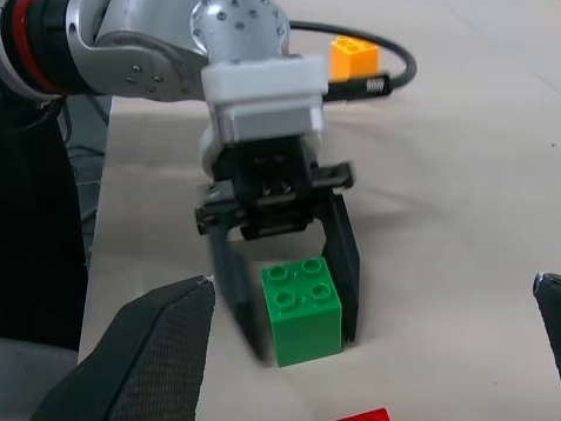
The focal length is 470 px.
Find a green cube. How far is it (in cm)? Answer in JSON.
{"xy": [305, 307], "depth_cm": 19.5}
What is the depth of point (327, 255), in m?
0.23
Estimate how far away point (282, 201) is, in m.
0.23
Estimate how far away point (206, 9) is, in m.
0.24
